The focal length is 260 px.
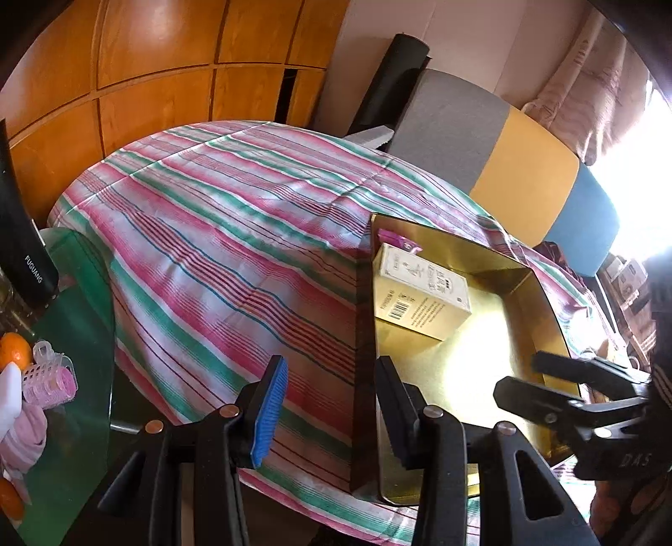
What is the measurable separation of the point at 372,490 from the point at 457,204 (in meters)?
0.552

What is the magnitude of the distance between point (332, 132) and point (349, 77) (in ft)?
1.148

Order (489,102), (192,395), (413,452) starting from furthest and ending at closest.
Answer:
(489,102) → (192,395) → (413,452)

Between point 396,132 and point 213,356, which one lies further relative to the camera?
point 396,132

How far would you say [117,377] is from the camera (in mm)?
165

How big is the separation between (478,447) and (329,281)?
231mm

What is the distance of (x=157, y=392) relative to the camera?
168mm

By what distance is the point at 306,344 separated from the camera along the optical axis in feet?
0.734

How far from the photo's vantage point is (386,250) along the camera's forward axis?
9.64 inches

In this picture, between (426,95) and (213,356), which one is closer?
(213,356)

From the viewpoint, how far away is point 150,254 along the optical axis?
238mm

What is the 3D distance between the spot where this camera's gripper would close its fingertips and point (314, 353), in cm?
9.1

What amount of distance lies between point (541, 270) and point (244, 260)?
22.93 inches

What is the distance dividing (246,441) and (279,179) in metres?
0.404

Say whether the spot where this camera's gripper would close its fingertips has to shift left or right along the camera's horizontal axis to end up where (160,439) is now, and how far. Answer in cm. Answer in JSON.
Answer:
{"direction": "left", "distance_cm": 5.2}

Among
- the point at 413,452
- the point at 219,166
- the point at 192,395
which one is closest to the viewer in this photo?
the point at 413,452

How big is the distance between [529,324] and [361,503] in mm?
336

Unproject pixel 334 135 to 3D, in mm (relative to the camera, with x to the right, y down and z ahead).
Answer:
(23, -889, 1259)

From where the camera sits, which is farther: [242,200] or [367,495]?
[242,200]

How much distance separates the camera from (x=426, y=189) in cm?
49.4

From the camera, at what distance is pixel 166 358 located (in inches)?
7.08

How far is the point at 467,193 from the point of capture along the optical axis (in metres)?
0.896

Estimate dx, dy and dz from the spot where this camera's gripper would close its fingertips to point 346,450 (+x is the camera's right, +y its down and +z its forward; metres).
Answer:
(0.013, 0.086, 0.042)

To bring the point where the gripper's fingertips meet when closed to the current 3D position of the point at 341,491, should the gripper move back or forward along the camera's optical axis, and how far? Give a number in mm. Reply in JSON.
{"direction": "forward", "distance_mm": 21}

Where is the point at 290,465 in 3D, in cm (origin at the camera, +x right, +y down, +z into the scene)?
(-2.9, 12.6, 15.7)

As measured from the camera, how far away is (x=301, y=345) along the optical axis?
0.726 ft

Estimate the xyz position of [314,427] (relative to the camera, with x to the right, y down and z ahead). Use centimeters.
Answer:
(-1.2, 10.3, 17.9)
